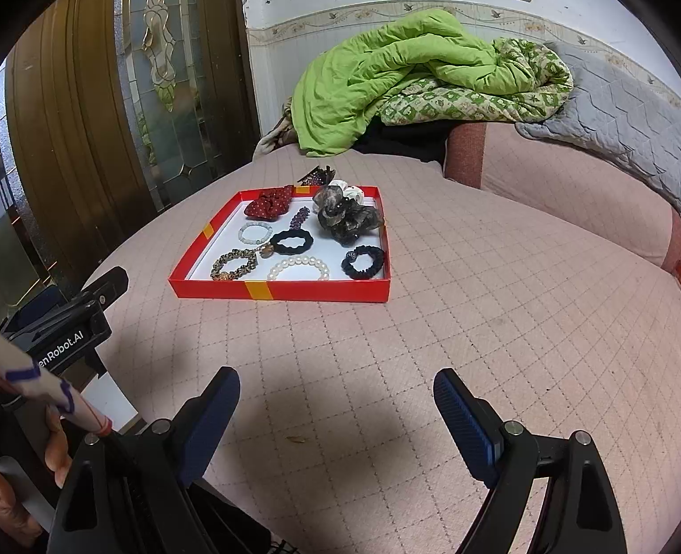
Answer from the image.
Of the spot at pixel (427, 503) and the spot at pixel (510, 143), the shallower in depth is the spot at pixel (427, 503).
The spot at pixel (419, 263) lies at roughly 346 mm from the camera.
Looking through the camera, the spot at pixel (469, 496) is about 133 mm away.
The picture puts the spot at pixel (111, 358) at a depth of 246 mm.
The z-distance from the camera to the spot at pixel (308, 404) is 203 mm.
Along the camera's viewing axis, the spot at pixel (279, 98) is 1056 mm out.
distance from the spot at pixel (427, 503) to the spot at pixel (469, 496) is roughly 34 mm
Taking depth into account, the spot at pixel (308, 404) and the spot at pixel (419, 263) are 227 mm apart.
